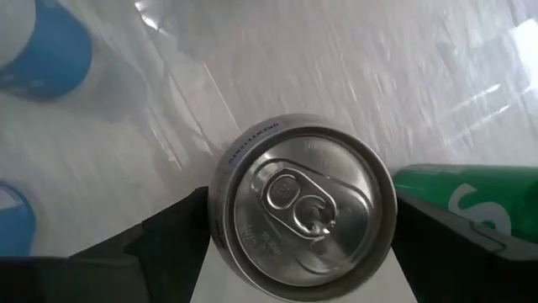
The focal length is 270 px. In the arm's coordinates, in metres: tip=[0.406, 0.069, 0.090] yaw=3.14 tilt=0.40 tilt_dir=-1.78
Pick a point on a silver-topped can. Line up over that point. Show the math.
Silver-topped can: at (308, 206)
Going straight down, the gripper lands at: (301, 199)
Error right in the picture ≈ -0.002 m
Error up in the picture ≈ 0.001 m
Picture right, in the arm's axes = (cos(yaw), sin(yaw)) = (cos(3.14), sin(3.14)) = (-1.000, 0.002)
Picture up, in the arm's axes = (-sin(yaw), cos(yaw)) = (-0.002, -1.000)
Move = error right · picture right + error up · picture up = -0.002 · (-1.000, 0.002) + 0.001 · (-0.002, -1.000) = (0.002, -0.001) m
New position = tip + move = (0.406, 0.069) + (0.002, -0.001) = (0.408, 0.068) m
Distance to move = √(0.002² + (-0.001)²) = 0.002 m
Lined up before moving (within 0.02 m)? 0.002 < 0.02, so yes
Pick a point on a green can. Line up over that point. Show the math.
Green can: at (471, 202)
Going straight down, the gripper lands at: (301, 199)
Error right in the picture ≈ 0.088 m
Error up in the picture ≈ -0.005 m
Picture right, in the arm's axes = (cos(yaw), sin(yaw)) = (cos(3.14), sin(3.14)) = (-1.000, 0.002)
Picture up, in the arm's axes = (-sin(yaw), cos(yaw)) = (-0.002, -1.000)
Move = error right · picture right + error up · picture up = 0.088 · (-1.000, 0.002) + (-0.005) · (-0.002, -1.000) = (-0.088, 0.005) m
New position = tip + move = (0.406, 0.069) + (-0.088, 0.005) = (0.318, 0.074) m
Distance to move = √((-0.088)² + 0.005²) = 0.088 m
Lined up before moving (within 0.02 m)? 0.088 ≥ 0.02, so no
